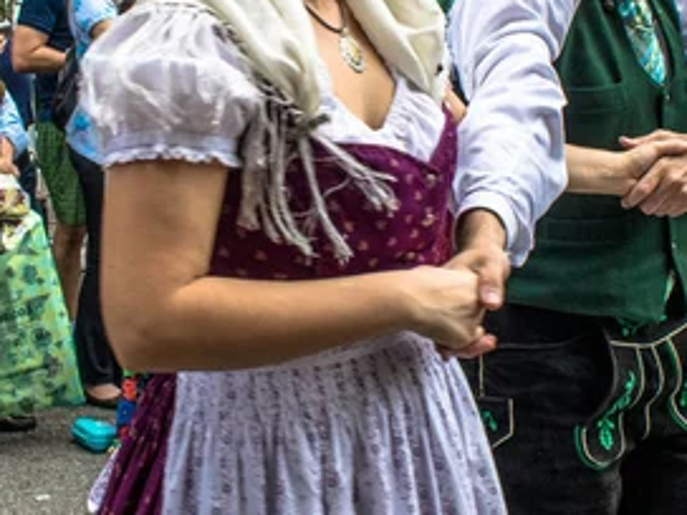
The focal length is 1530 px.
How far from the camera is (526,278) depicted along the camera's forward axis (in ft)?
8.91

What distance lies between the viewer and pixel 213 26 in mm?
1777

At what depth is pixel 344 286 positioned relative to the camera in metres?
1.81

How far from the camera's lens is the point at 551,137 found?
92.7 inches

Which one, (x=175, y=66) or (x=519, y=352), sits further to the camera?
(x=519, y=352)

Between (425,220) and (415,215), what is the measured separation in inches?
1.1

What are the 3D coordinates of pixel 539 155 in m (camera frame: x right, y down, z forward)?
(0.29, -0.15, 2.24)

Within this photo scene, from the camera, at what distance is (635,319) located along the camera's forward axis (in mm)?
2681

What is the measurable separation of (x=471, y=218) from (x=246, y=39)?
446 mm

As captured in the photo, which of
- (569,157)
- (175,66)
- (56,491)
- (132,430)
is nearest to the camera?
(175,66)

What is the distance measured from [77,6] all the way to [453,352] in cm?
419

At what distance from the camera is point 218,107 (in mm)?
1732

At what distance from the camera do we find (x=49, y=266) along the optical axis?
5666 millimetres

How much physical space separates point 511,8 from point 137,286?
44.4 inches

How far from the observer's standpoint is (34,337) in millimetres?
5599

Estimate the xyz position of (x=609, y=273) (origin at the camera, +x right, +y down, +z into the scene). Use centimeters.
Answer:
(47, 3, 269)

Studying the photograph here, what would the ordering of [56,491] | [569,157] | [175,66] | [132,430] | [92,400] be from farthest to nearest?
[92,400]
[56,491]
[569,157]
[132,430]
[175,66]

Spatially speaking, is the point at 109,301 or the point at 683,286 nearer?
the point at 109,301

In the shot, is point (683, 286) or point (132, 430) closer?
point (132, 430)

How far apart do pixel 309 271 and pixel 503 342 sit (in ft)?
3.14

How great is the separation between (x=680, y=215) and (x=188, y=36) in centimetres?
129

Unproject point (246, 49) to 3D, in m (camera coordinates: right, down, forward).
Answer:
(-0.11, -0.24, 1.78)

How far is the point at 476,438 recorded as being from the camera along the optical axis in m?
2.08
